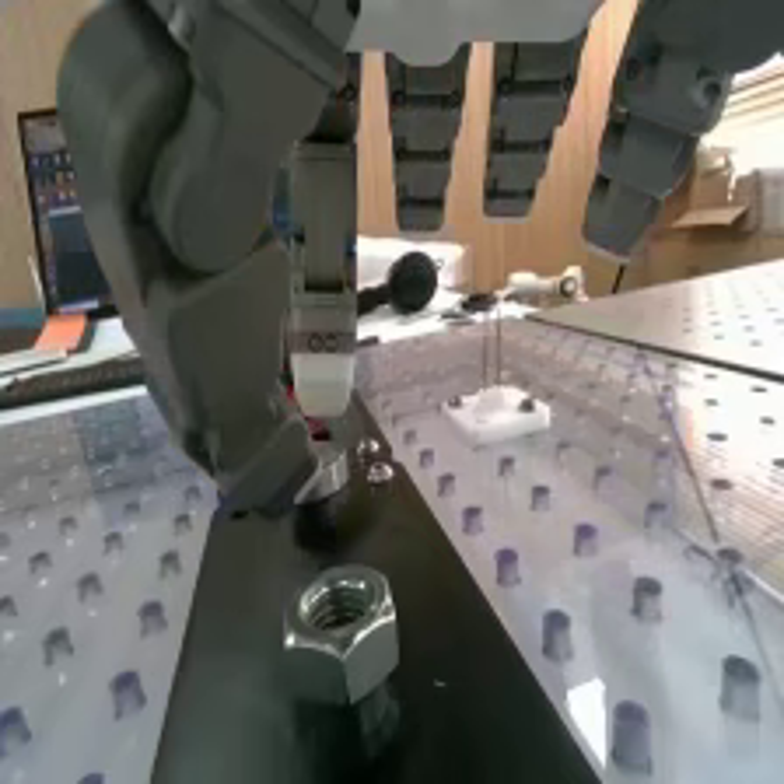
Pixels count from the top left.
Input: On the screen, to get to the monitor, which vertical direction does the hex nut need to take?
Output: up
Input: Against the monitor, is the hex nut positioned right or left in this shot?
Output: right
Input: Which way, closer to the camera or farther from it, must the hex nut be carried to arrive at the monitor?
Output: farther
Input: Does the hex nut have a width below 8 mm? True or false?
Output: False
